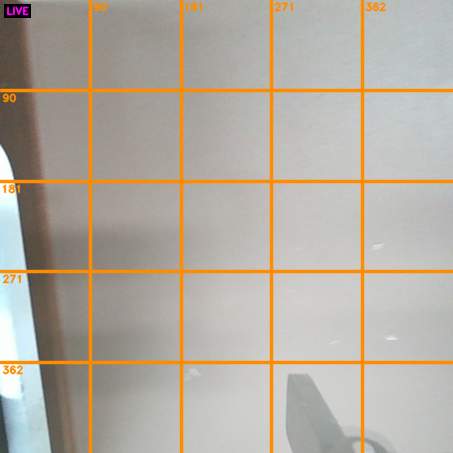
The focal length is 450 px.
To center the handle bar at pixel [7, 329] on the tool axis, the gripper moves 1.6 in to the left and 1.4 in up.
